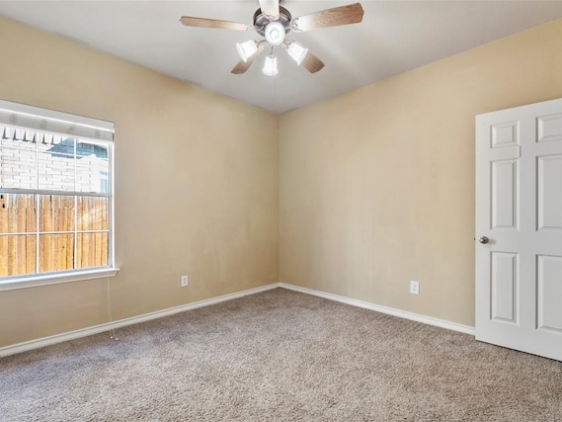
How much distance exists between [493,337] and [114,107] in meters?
4.09

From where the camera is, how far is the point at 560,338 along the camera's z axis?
91.8 inches

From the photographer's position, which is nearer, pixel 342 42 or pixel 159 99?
pixel 342 42

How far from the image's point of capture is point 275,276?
185 inches

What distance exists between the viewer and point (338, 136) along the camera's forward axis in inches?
157

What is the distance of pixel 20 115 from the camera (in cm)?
253

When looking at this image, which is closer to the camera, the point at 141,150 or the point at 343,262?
the point at 141,150

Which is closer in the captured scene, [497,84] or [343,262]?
[497,84]

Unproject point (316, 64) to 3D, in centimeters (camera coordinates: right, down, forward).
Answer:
(29, -120, 252)

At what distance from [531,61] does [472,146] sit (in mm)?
776

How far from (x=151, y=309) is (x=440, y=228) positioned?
314cm

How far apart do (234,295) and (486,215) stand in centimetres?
301

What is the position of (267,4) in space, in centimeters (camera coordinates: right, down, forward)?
(-9, -131, 195)

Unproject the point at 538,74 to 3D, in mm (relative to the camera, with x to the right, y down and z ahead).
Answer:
(2130, -1127, 2539)

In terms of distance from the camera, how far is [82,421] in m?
1.70

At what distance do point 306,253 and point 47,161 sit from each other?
311cm

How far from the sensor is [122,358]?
8.00 feet

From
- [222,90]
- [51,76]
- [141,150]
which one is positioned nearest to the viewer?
[51,76]

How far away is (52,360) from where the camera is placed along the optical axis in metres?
2.38

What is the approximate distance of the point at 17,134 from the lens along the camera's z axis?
2544mm

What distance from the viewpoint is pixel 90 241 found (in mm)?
2960

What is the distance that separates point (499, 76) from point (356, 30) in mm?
1360

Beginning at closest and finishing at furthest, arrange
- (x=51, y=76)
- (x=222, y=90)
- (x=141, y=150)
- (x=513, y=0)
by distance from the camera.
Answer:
1. (x=513, y=0)
2. (x=51, y=76)
3. (x=141, y=150)
4. (x=222, y=90)
